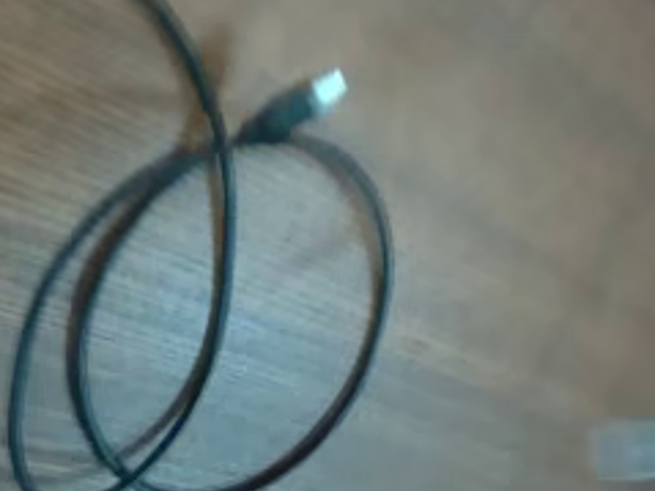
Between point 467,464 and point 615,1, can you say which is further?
point 467,464

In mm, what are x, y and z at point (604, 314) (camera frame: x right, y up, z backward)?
(112, -29, -396)

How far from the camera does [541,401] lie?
1.267 ft

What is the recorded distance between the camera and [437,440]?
0.350m

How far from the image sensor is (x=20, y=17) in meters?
0.204

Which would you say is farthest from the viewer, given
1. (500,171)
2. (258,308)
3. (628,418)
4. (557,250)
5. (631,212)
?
(628,418)

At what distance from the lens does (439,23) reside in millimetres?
292

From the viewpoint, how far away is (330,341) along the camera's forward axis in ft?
0.981

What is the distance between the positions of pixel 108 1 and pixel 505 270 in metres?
0.188

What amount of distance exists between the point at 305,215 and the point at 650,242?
0.618 feet

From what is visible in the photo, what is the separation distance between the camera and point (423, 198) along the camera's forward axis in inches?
12.12

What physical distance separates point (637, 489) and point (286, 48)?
31.3cm

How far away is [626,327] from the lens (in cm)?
41.0

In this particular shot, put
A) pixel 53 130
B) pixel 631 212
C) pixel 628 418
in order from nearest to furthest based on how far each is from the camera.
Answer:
pixel 53 130 → pixel 631 212 → pixel 628 418

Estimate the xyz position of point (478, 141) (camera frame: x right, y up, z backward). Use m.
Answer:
(0.049, 0.035, -0.318)

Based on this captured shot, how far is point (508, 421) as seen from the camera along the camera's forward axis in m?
0.375

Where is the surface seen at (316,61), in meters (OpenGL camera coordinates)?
(-0.004, 0.053, -0.265)

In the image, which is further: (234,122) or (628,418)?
(628,418)

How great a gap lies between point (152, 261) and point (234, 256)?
1.10 inches

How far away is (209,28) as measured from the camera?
0.239 meters

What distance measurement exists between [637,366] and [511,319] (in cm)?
9.9

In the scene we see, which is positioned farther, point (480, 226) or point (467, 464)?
point (467, 464)

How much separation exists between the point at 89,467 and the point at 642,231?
0.254 metres
